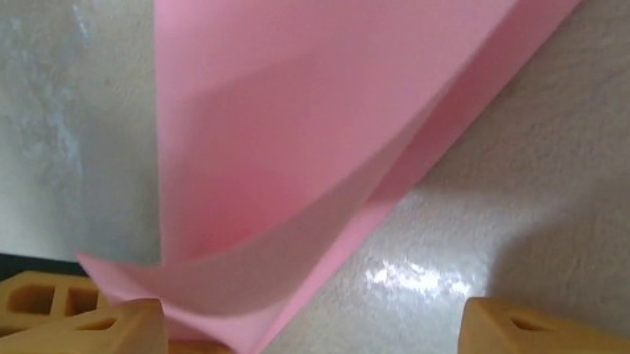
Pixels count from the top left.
Query: How far from the tips of my gripper is the pink paper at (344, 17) in meters?
Result: around 0.056 meters
